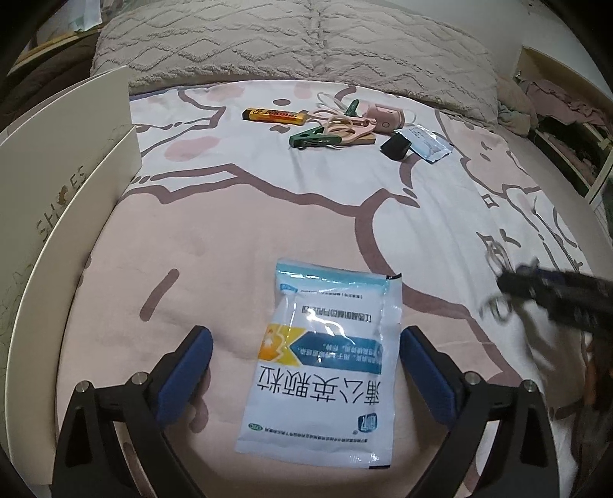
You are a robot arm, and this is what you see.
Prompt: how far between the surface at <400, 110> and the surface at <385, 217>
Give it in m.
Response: Best guess: 0.193m.

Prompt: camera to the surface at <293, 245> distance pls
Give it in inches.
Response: Looks like 5.5in.

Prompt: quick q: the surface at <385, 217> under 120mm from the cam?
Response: No.

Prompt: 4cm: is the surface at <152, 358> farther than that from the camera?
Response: Yes.

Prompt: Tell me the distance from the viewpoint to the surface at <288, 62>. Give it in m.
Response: Around 0.408m.

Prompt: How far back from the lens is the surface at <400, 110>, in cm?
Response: Maybe 23.8cm.

